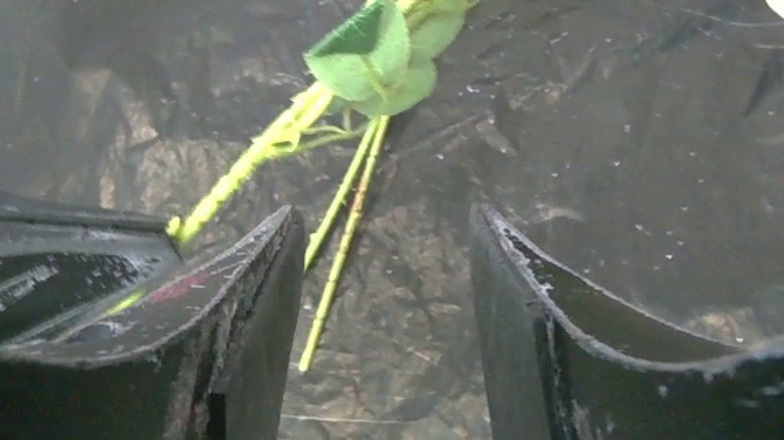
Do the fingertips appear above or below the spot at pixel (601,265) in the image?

In the image, the fingertips are above the spot at pixel (601,265).

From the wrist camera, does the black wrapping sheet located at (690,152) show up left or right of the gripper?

right

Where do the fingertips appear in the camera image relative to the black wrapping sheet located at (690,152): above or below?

In the camera image, the fingertips are below the black wrapping sheet located at (690,152).

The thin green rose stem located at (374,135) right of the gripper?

no

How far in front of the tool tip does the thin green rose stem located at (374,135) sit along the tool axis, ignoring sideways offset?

159 mm ahead.

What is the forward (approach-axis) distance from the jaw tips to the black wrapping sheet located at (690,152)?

I'd say 126 mm.

